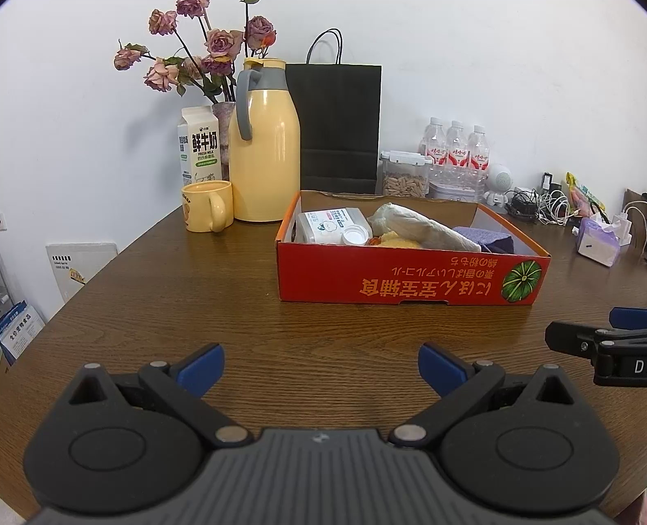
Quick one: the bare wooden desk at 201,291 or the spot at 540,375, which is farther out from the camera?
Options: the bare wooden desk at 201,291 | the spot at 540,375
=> the bare wooden desk at 201,291
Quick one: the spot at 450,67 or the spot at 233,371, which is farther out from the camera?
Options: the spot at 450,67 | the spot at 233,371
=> the spot at 450,67
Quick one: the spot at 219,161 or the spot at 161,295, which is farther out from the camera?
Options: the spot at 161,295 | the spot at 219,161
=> the spot at 219,161
